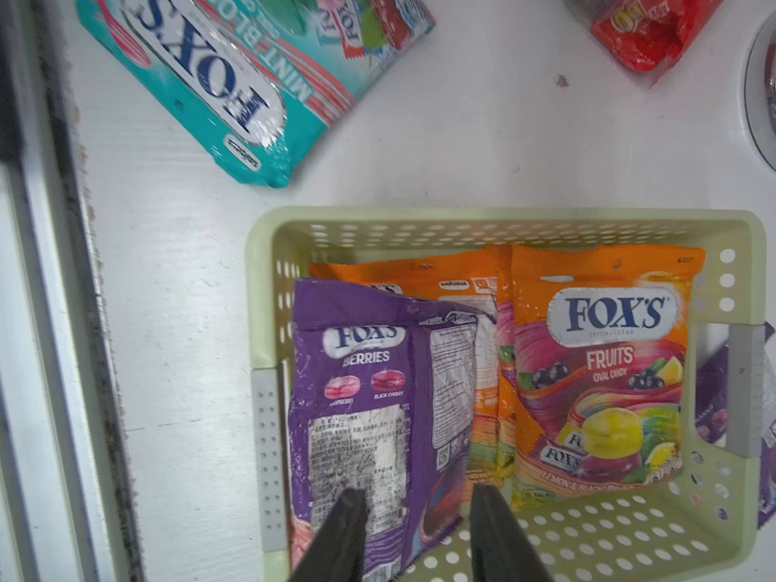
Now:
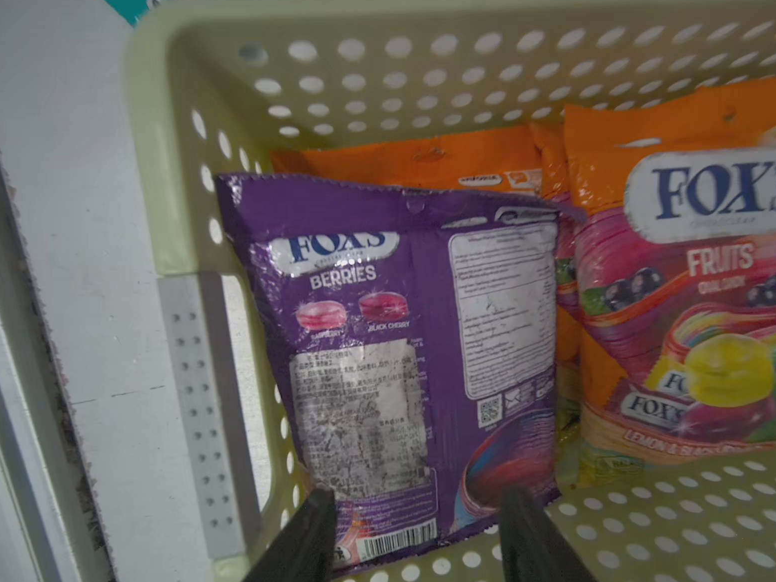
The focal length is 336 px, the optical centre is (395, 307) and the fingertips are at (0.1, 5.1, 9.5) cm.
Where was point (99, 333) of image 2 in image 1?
[153, 375]
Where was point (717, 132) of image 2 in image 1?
[609, 275]
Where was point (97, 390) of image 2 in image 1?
[147, 420]
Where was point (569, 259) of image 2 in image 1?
[511, 346]
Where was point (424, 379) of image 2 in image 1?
[408, 434]
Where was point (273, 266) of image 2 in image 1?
[324, 350]
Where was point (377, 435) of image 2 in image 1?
[371, 482]
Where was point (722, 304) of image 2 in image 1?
[609, 387]
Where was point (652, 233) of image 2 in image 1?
[563, 340]
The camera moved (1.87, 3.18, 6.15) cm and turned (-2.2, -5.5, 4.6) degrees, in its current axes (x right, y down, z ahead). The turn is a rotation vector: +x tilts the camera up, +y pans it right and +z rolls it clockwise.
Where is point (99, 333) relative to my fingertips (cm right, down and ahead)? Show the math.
Match in image 1: (153, 375)
Lens distortion: small
Without the rotation = (153, 375) rotated by (2.2, 5.5, -4.6) degrees = (206, 375)
Shift in x = 206 - 99 = 107 px
Pixels from centre = 206 - 395 = -189 px
Depth = (focal length * move right - pixels from centre * move ahead) / shift = (336 * 1.87 - (-189) * 6.15) / 107 = (628.32 - (-1162.35)) / 107 = 1790.67 / 107 = 16.7 cm
Right of the camera = (x - centre x) * depth / focal length = (99 - 395) * 16.7 / 336 = -14.7 cm
Down from the camera = (y - centre y) * depth / focal length = (333 - 307) * 16.7 / 336 = 1.3 cm
Offset = (right, down, depth) - fingertips = (-14.7, 1.3, 16.7) - (0.1, 5.1, 9.5) = (-14.8, -3.8, 7.2) cm
Between the fingers? no
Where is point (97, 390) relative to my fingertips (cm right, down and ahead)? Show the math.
Match in image 1: (147, 420)
Lens distortion: small
Without the rotation = (147, 420) rotated by (2.2, 5.5, -4.6) degrees = (205, 416)
Shift in x = 205 - 97 = 108 px
Pixels from centre = 205 - 395 = -190 px
Depth = (focal length * move right - pixels from centre * move ahead) / shift = (336 * 1.87 - (-190) * 6.15) / 108 = (628.32 - (-1168.5)) / 108 = 1796.82 / 108 = 16.6 cm
Right of the camera ~ -14.8 cm
Down from the camera ~ 3.9 cm
Offset = (right, down, depth) - fingertips = (-14.8, 3.9, 16.6) - (0.1, 5.1, 9.5) = (-14.9, -1.2, 7.1) cm
Between the fingers? no
